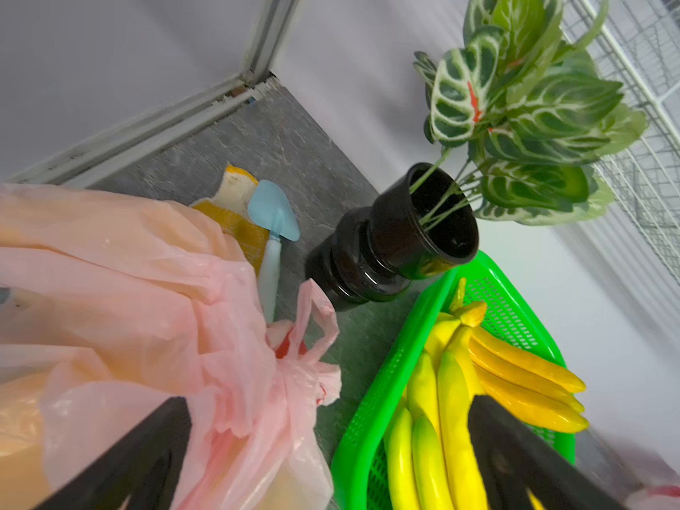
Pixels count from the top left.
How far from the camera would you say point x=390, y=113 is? about 447 mm
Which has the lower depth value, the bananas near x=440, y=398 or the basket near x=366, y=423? the basket
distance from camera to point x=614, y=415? about 608 mm
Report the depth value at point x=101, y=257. about 160 mm
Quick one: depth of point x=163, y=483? about 84 mm
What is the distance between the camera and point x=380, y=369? about 356 mm
